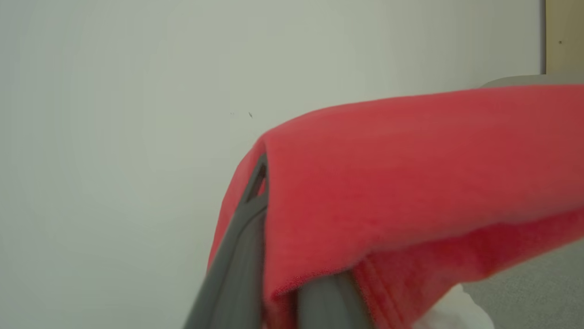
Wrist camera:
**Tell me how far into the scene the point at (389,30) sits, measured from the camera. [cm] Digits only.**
55.1

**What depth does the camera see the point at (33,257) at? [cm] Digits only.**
30.2

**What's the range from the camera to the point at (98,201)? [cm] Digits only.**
32.8

